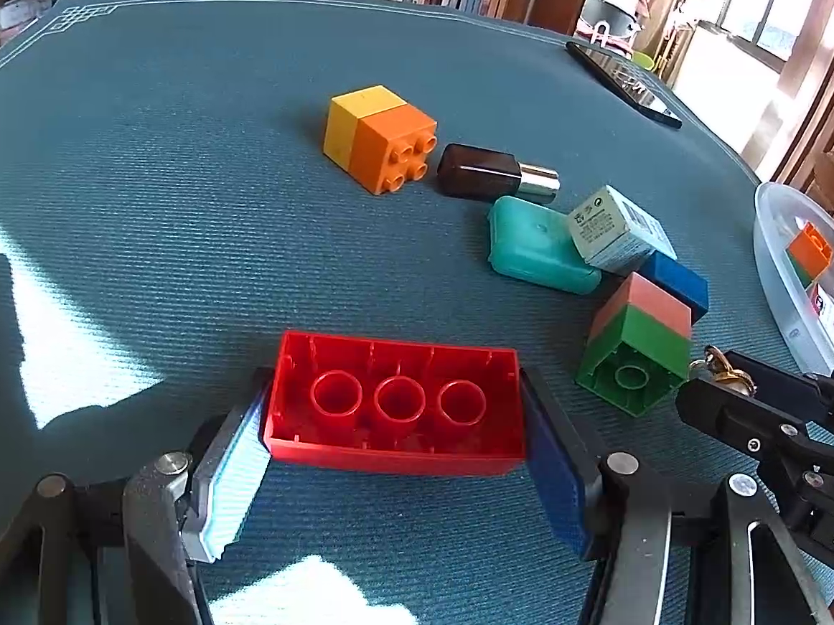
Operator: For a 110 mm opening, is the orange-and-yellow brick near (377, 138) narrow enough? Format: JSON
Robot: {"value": true}
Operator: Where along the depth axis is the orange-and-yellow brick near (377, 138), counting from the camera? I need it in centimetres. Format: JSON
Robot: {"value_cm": 17.5}
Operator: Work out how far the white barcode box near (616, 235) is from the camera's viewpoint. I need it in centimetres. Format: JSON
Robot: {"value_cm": 15.1}
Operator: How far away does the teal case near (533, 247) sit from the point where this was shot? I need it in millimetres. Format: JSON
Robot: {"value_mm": 169}
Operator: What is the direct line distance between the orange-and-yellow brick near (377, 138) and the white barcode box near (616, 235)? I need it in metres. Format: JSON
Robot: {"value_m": 0.102}
